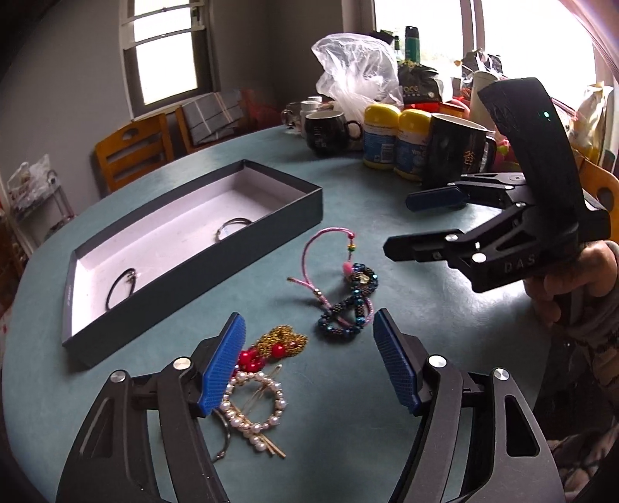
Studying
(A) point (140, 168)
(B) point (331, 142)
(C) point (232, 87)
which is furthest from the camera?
(C) point (232, 87)

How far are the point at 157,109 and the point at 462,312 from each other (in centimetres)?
153.8

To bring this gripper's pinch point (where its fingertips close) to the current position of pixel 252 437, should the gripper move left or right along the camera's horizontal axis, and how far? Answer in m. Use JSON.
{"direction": "left", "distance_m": 0.033}

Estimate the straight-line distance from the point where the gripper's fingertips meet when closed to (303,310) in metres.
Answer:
0.051

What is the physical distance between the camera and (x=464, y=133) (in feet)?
0.695

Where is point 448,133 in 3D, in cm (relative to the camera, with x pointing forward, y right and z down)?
(22.6, 16.9, -14.9)

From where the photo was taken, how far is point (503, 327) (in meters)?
0.146

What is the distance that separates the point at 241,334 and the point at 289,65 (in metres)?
1.469

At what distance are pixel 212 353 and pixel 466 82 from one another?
3.123ft

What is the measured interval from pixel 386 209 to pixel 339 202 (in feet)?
0.196

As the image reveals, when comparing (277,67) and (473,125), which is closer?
(473,125)

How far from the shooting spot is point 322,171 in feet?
1.230

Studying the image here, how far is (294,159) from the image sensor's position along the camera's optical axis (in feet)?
1.406

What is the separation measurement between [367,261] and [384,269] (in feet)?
0.059

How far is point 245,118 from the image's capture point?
3.537 ft

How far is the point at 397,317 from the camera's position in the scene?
169 mm

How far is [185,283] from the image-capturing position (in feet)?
0.579

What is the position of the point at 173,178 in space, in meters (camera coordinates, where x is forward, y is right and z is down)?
(0.428, -0.290, -0.164)

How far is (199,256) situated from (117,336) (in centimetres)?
10.5

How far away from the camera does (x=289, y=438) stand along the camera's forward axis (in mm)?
109

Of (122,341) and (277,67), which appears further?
(277,67)

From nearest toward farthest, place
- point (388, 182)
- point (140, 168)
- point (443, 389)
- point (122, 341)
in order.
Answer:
1. point (443, 389)
2. point (122, 341)
3. point (388, 182)
4. point (140, 168)

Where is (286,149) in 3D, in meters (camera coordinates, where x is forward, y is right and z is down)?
(0.486, -0.050, -0.235)

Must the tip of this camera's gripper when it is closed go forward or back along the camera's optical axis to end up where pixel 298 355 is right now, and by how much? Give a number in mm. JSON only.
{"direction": "forward", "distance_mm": 22}

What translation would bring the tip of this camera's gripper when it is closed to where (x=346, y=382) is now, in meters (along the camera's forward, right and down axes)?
(0.005, 0.023, 0.046)

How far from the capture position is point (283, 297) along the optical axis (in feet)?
0.626

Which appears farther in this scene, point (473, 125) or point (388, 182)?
point (388, 182)
